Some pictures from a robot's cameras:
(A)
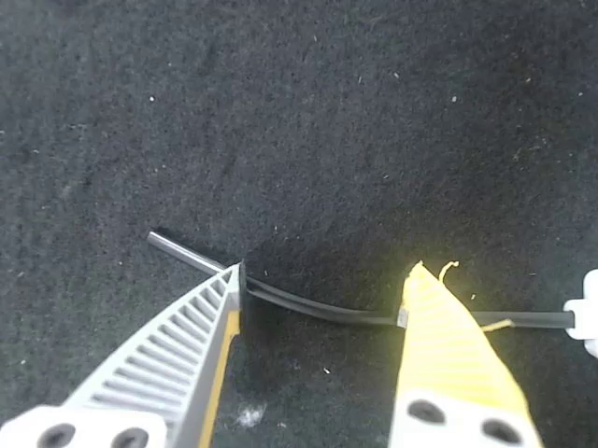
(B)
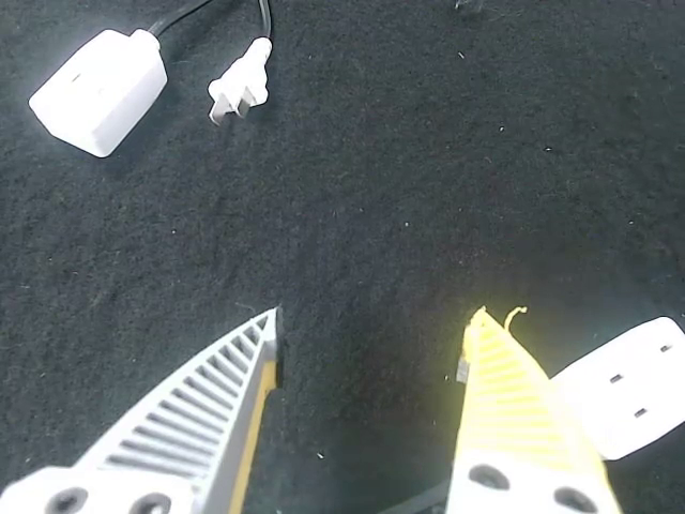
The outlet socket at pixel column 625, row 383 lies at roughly 6.2 inches from the camera.
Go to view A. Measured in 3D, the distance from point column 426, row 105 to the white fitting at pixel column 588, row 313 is 3.1 inches.
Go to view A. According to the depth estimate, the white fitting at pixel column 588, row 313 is 5.0 inches from the camera.
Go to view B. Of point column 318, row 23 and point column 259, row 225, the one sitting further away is point column 318, row 23.
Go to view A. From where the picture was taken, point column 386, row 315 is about 5.2 inches away.
